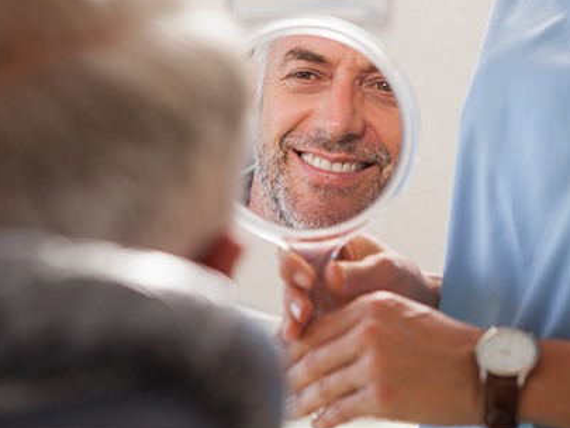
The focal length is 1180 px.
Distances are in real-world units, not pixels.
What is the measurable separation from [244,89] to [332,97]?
1.98ft

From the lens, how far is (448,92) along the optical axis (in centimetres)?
270

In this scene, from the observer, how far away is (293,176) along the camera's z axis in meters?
1.21

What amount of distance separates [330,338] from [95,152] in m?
0.58

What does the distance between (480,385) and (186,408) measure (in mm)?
590

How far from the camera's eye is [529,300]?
112cm

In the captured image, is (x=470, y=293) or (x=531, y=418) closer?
(x=531, y=418)

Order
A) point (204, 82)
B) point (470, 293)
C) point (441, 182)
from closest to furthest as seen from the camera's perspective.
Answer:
point (204, 82) → point (470, 293) → point (441, 182)

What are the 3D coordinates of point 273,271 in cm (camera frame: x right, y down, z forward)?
(-3, 13, 270)

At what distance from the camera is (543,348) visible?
102 centimetres

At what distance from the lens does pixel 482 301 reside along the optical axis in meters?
1.21

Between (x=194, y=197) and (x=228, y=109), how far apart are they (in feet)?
0.16

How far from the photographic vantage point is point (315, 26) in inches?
47.0

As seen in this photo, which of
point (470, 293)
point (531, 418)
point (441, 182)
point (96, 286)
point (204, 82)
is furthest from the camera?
point (441, 182)

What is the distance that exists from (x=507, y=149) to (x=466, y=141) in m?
0.07

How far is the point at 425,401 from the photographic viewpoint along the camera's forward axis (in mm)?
1030

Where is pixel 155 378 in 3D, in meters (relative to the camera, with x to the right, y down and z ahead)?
(-0.05, 0.07, 0.47)

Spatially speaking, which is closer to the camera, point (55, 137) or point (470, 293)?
point (55, 137)

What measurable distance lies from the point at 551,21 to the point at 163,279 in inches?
30.2

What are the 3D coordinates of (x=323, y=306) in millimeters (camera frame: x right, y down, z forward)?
(37, 90, 1162)

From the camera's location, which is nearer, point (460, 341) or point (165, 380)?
point (165, 380)

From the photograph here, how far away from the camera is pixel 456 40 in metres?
2.69

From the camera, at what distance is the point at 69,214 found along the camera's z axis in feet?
1.82
